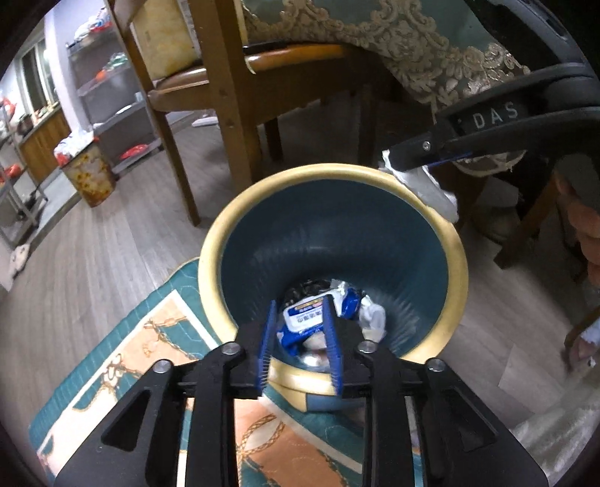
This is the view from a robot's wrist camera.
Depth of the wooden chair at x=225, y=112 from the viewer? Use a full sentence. The z-distance from the camera to the wooden chair at x=225, y=112 is 8.8 inches.
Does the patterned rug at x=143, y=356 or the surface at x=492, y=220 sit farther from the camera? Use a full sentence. Of the patterned rug at x=143, y=356 and the surface at x=492, y=220, the one with the larger depth is the surface at x=492, y=220.
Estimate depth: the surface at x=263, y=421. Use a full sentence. The estimated depth of the surface at x=263, y=421 from the camera is 5.6 inches.
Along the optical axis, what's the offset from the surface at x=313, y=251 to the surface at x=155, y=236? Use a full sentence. The extra depth of the surface at x=155, y=236 over the surface at x=313, y=251 is 9.2 inches.
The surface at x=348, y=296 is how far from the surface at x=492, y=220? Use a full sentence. A string stretched from the surface at x=492, y=220 to the surface at x=348, y=296 would measure 21.9 inches.
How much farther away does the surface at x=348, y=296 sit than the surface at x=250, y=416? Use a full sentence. Depth-wise, the surface at x=348, y=296 exceeds the surface at x=250, y=416 by 8.9 inches.
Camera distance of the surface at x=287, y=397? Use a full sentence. Looking through the camera, the surface at x=287, y=397 is about 5.4 inches away.
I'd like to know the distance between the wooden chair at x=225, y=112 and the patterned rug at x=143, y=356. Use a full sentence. Measured point to point, the wooden chair at x=225, y=112 and the patterned rug at x=143, y=356 are 11.0 inches apart.
